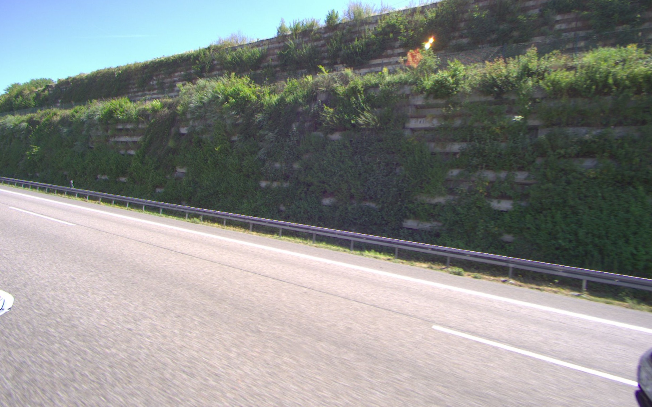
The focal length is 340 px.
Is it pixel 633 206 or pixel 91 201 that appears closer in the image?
pixel 633 206

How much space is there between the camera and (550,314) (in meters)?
7.03

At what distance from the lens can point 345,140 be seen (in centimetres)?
1867

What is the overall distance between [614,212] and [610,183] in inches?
49.2

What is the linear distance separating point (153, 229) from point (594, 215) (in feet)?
54.5

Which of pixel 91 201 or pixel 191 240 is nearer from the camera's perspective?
pixel 191 240

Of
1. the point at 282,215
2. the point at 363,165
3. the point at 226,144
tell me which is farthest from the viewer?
the point at 226,144

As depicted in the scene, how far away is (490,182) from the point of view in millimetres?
14506

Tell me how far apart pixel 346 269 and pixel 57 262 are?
6.53 metres

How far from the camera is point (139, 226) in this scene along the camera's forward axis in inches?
543

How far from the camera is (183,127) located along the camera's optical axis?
27105 millimetres

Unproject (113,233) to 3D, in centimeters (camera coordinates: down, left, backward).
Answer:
(64, 692, -1087)

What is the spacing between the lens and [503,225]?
13859 mm

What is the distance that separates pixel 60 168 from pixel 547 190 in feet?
143

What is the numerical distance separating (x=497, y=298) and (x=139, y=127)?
32.4 meters

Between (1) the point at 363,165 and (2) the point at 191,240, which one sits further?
(1) the point at 363,165

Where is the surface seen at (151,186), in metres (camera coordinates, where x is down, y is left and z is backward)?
(-2.01, 14.02, -26.79)

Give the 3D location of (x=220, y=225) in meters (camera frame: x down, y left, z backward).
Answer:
(0.73, 6.42, -20.17)

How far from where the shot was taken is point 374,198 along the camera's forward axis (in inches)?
675

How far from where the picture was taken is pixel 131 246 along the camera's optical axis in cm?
867

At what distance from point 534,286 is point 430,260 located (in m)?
4.07

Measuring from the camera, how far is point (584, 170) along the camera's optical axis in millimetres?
12454

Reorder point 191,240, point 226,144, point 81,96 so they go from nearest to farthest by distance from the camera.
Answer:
point 191,240
point 226,144
point 81,96
